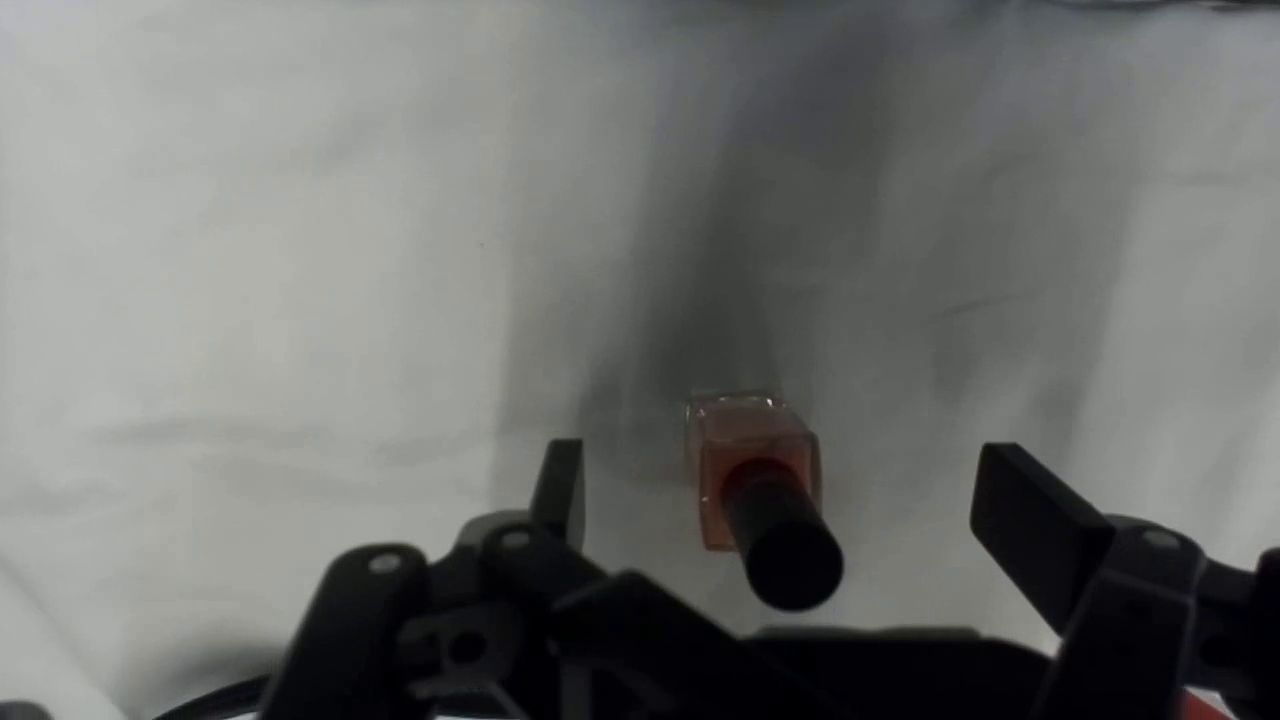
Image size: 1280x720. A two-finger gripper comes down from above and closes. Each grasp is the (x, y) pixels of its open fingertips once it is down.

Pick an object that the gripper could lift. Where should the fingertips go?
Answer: [[679, 541], [849, 463]]

